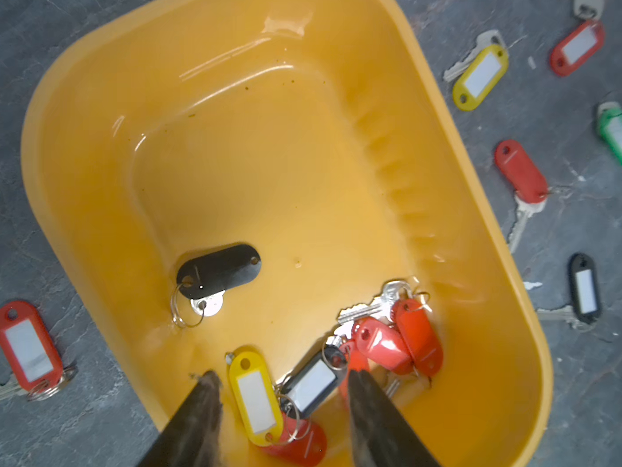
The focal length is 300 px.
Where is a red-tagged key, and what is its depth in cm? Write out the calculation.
Location: (513, 162)
Endpoints: (500, 143), (542, 201)
Span in pixels = √((542 − 500)² + (201 − 143)²) = 72 px
True span ≈ 5.0 cm
Depth = focal length × true span ÷ span in pixels = 300 × 5.0 ÷ 72 = 20.8 cm
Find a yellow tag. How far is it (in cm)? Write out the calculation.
Location: (490, 64)
Endpoints: (457, 106), (503, 48)
Span in pixels = √((503 − 457)² + (106 − 48)²) = 74 px
True span ≈ 5.1 cm
Depth = focal length × true span ÷ span in pixels = 300 × 5.1 ÷ 74 = 20.7 cm
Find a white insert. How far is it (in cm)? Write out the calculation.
Location: (22, 336)
Endpoints: (16, 324), (41, 376)
Span in pixels = √((41 − 16)² + (376 − 324)²) = 58 px
True span ≈ 3.0 cm
Depth = focal length × true span ÷ span in pixels = 300 × 3.0 ÷ 58 = 15.5 cm
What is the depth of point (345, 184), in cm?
19.1
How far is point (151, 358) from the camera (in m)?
0.126
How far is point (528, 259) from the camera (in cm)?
21.8
